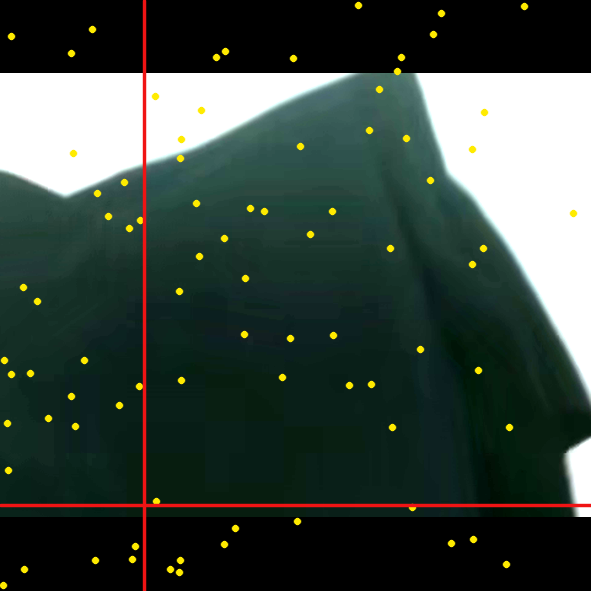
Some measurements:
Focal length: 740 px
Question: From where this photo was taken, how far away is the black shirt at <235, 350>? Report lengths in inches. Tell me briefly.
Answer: Maybe 11.5 inches.

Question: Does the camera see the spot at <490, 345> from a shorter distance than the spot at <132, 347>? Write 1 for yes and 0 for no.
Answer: 1

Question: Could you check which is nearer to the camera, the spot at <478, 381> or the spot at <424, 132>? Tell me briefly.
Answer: The spot at <478, 381> is closest.

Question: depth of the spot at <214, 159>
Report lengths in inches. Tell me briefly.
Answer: I'd say 13.1 inches.

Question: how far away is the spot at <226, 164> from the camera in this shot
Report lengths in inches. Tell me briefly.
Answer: Roughly 12.8 inches from the viewpoint.

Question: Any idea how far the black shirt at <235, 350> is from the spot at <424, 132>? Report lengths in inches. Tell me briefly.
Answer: Around 4.6 inches.

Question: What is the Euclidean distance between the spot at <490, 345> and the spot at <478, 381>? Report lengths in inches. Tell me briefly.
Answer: Just about 0.5 inches.

